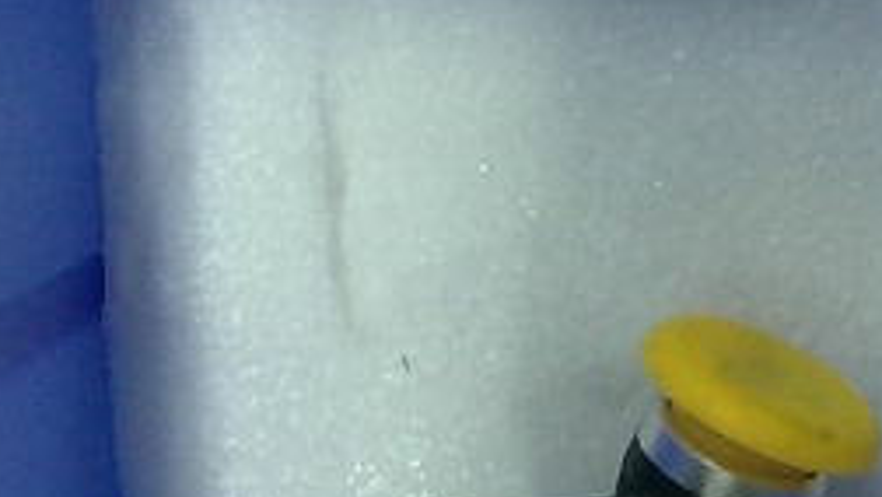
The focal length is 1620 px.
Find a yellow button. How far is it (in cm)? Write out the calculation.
Pixel: (750, 393)
Endpoints: (647, 355), (873, 457)
Size in the image = √((873 - 647)² + (457 - 355)²) = 248 px
Real size ≈ 3.5 cm
Depth = focal length × real size / size in the image = 1620 × 3.5 / 248 = 22.9 cm
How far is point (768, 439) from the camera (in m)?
0.224
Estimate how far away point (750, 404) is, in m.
0.225
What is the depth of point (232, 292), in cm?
26.3
